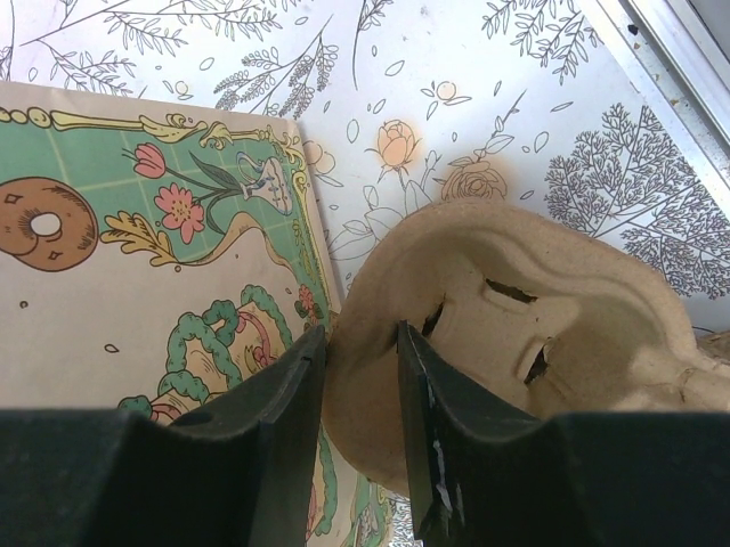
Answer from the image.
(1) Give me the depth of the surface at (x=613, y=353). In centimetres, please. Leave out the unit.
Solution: 15.5
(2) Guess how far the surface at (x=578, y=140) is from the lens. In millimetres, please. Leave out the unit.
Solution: 180
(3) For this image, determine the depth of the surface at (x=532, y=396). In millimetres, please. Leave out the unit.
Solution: 181
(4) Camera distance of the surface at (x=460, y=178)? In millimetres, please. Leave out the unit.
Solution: 192
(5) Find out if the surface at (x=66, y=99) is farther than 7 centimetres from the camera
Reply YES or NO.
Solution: YES
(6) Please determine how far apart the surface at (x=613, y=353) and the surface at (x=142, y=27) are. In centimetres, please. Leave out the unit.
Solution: 23.8
